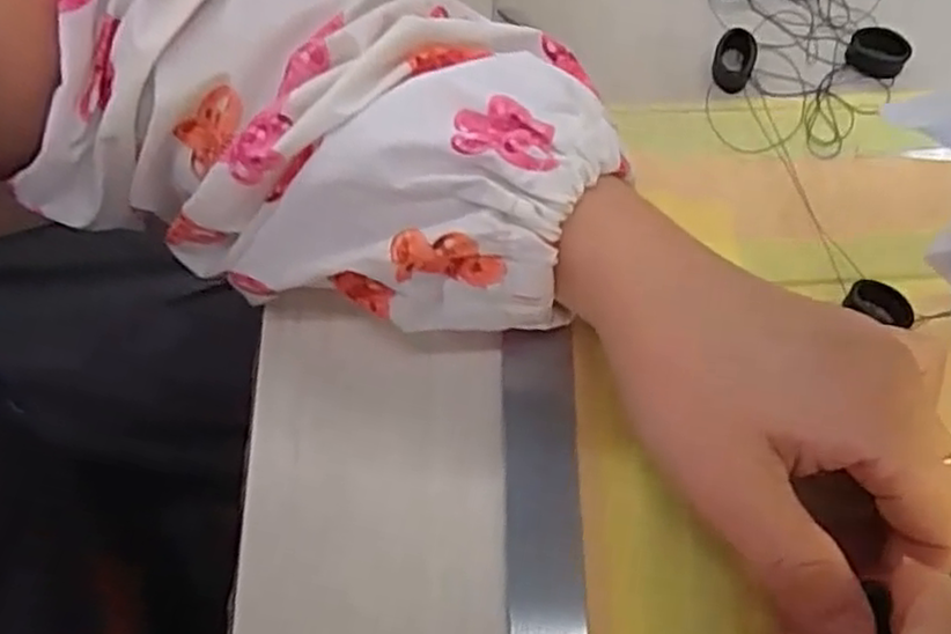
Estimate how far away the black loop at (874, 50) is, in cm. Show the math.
Endpoints: (844, 53), (912, 53)
Actual span ≈ 2.4 cm
Apparent span = 912 − 844 = 68 px
Focal length ≈ 810 px
Depth = focal length × actual span / apparent span = 810 × 2.4 / 68 = 28.6 cm
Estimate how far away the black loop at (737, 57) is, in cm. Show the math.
Endpoints: (744, 28), (726, 94)
Actual span ≈ 2.4 cm
Apparent span = √((744 − 726)² + (94 − 28)²) = 68 px
Depth = focal length × actual span / apparent span = 810 × 2.4 / 68 = 28.6 cm
